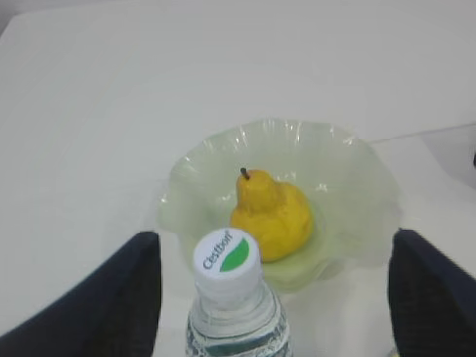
Projected onto the approach axis, the distance from the fingertips to the bottle comes to 8.6 centimeters.
The left/right gap between the gripper fingers and the bottle measures 1.6 centimeters left.
To bring the jaws onto the bottle vertically in the wrist view, the gripper should travel 9.8 centimeters down.
